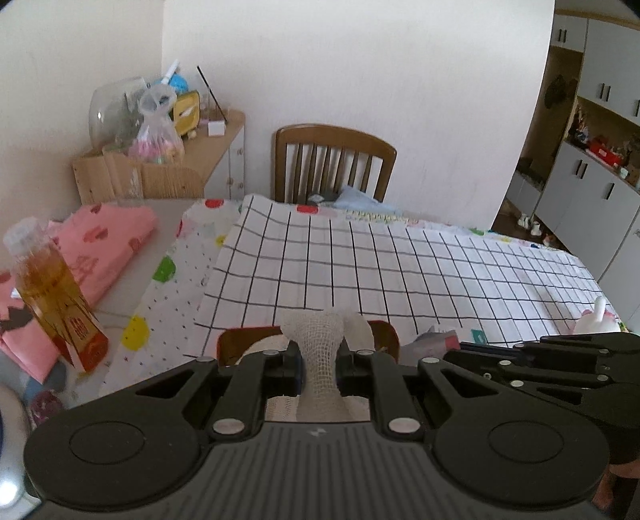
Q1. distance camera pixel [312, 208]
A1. Approximately 59.2 centimeters.

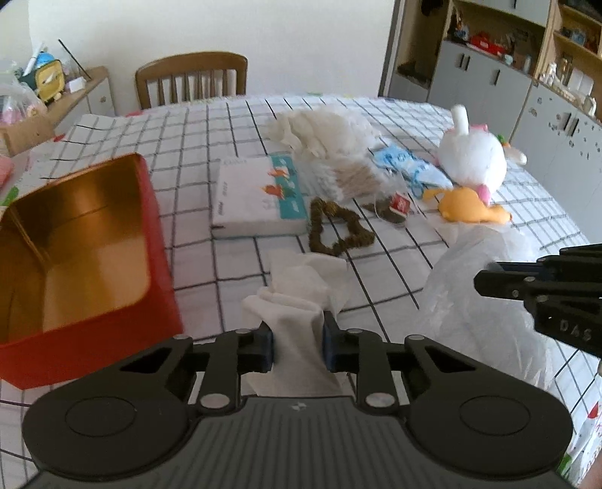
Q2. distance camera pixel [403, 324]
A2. Approximately 20.3 centimeters.

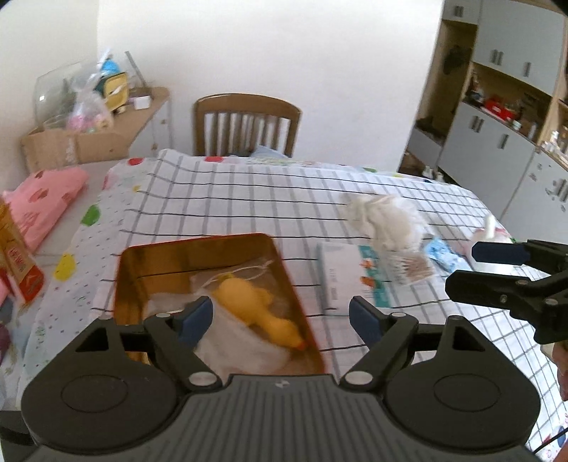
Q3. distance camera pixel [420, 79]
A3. Approximately 109.9 centimeters.

